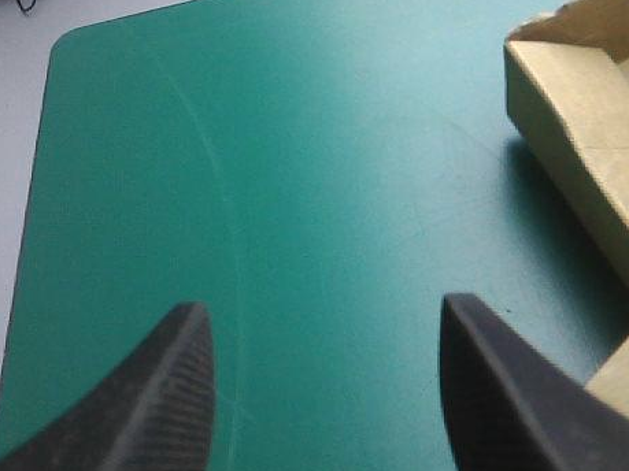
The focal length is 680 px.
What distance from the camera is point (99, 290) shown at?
55.4 cm

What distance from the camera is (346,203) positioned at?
0.551 metres

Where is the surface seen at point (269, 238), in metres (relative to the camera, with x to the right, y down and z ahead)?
(-0.036, 0.003, 0.548)

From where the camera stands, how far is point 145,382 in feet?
0.298

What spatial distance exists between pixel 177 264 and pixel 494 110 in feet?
0.964

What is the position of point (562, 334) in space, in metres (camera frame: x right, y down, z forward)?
(0.168, 0.067, 0.471)

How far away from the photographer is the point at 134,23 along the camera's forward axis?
0.709 metres

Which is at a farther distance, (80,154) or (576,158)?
(80,154)

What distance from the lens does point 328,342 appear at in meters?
0.498

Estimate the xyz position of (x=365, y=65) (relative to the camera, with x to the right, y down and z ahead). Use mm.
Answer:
(47, -160, 621)

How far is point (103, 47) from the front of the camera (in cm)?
69.9

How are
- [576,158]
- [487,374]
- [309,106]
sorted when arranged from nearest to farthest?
[487,374], [576,158], [309,106]

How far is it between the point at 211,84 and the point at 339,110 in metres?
0.134

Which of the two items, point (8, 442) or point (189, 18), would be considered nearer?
point (8, 442)

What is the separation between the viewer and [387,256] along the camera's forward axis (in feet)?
1.711

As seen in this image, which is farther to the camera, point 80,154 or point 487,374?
point 80,154

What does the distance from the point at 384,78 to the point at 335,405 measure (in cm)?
29.5

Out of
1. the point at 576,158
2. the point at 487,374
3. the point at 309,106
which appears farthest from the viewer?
the point at 309,106

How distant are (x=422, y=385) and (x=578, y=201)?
16.4 cm

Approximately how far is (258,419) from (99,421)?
0.413 meters

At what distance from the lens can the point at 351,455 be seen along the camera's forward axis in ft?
1.510

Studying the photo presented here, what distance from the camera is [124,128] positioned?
0.637 m

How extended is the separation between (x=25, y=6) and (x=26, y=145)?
1.913 ft
